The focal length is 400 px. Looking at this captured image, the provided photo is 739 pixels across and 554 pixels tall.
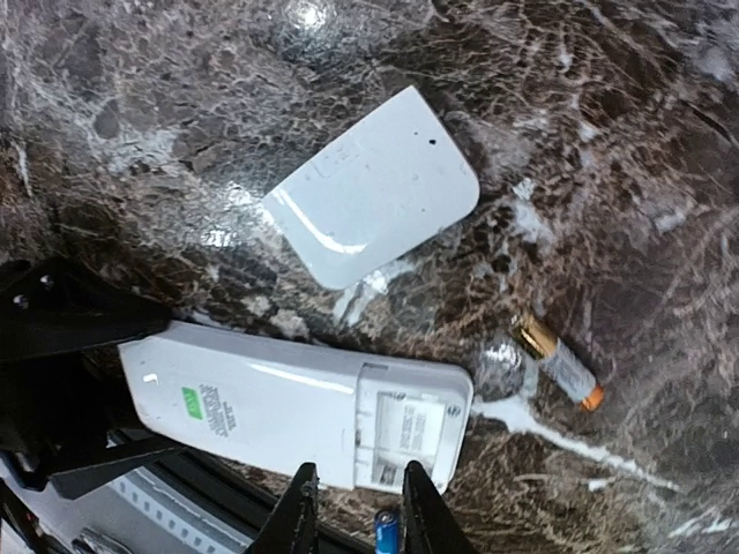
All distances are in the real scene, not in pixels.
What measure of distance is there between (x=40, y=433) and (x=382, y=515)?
0.529 feet

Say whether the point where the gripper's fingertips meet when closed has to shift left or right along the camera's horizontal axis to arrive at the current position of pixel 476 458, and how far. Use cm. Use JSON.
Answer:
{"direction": "right", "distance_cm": 4.5}

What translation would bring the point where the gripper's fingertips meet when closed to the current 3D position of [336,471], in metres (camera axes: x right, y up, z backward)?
(-0.008, -0.019, -0.039)

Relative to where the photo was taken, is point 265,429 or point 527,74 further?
point 265,429

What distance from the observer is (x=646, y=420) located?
0.369 feet

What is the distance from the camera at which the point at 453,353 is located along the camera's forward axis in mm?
123

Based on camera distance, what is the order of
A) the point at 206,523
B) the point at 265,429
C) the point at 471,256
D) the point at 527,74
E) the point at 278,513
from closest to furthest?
the point at 278,513
the point at 527,74
the point at 471,256
the point at 265,429
the point at 206,523

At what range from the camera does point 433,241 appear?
0.370 feet

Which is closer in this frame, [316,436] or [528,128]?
[528,128]

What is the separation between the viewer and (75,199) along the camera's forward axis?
0.477 feet

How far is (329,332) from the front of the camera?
13.2 centimetres

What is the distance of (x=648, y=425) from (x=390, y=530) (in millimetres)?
118

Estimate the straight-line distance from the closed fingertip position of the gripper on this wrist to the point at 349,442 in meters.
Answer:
0.03

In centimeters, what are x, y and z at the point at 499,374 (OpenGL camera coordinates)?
(4.6, -3.2, -12.2)

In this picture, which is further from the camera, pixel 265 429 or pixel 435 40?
pixel 265 429

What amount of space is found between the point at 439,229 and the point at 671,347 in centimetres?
9.1

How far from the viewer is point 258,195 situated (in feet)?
0.40

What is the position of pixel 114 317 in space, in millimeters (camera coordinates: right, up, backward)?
(-90, -15, -126)

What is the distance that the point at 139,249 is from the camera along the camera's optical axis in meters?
0.14

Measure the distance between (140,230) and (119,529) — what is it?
30.5 centimetres

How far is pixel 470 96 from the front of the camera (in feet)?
0.32

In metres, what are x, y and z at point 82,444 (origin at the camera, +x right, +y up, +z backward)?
(-0.132, -0.080, -0.145)

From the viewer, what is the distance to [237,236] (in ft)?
0.42

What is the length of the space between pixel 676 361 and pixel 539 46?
110 millimetres

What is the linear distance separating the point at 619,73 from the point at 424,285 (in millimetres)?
86

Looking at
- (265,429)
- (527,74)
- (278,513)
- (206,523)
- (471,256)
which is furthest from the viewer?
(206,523)

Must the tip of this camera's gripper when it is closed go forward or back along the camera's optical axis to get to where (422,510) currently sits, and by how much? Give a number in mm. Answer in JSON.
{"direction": "back", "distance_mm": 25}
